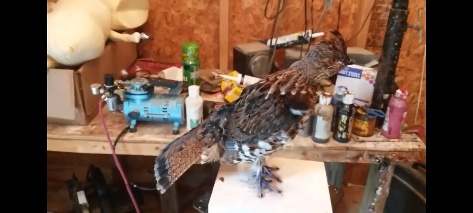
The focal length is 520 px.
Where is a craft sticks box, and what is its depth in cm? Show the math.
Location: (359, 75)
Edges: (358, 104), (360, 47)
Span in pixels = √((360 - 358)² + (104 - 47)²) = 57 px
Real span ≈ 14.4 cm
Depth = focal length × real span / span in pixels = 520 × 14.4 / 57 = 131.4 cm
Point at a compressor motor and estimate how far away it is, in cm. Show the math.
Location: (144, 100)
Edges: (90, 87), (184, 111)
Span in pixels = √((184 - 90)² + (111 - 87)²) = 97 px
Real span ≈ 23.2 cm
Depth = focal length × real span / span in pixels = 520 × 23.2 / 97 = 124.4 cm
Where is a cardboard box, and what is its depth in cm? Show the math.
Location: (80, 81)
Edges: (47, 118), (133, 42)
Span in pixels = √((133 - 47)² + (118 - 42)²) = 115 px
Real span ≈ 27.3 cm
Depth = focal length × real span / span in pixels = 520 × 27.3 / 115 = 123.4 cm
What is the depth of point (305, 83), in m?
0.942
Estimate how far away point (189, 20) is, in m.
1.549
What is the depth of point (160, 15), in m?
1.548
